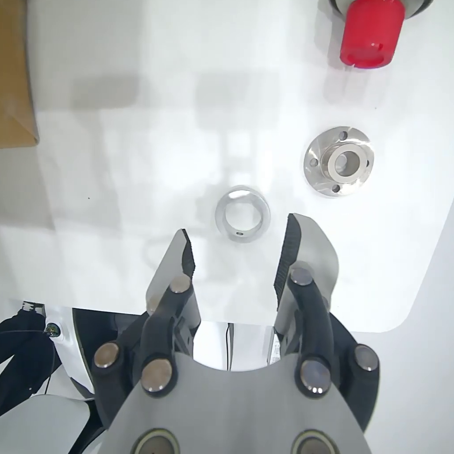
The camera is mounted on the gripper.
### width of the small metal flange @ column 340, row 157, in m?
~0.059 m

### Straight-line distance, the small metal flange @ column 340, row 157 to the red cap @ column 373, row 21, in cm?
~8.9 cm

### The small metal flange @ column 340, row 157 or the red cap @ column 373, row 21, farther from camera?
the small metal flange

